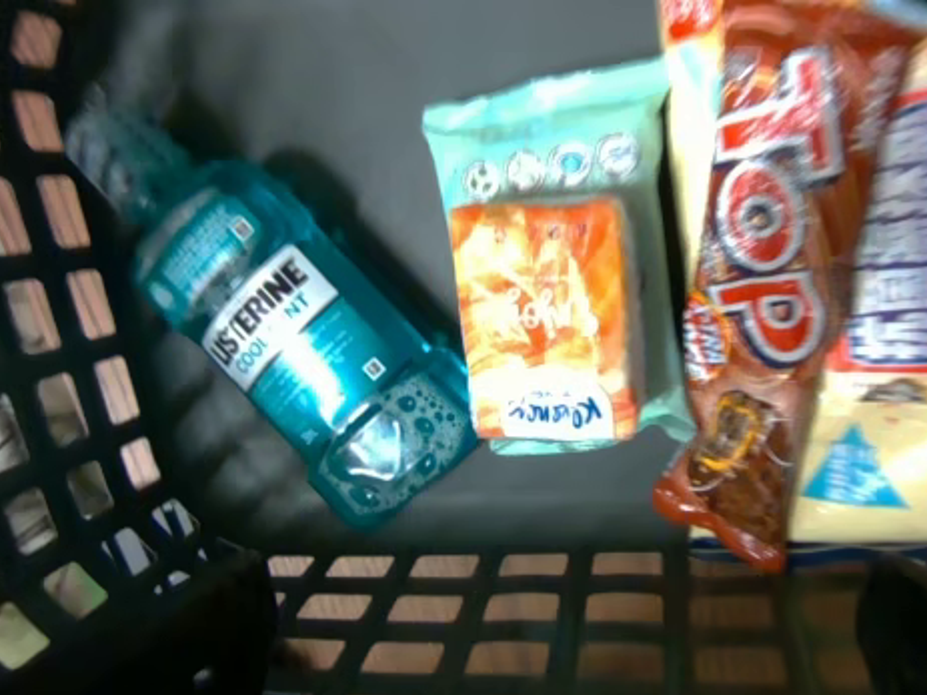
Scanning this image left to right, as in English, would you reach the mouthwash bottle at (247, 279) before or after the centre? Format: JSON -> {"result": "before"}
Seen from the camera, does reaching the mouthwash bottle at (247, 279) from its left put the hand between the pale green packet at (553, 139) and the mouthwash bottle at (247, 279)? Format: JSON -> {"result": "no"}
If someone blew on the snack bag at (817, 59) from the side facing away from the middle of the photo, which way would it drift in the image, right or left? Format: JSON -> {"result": "left"}
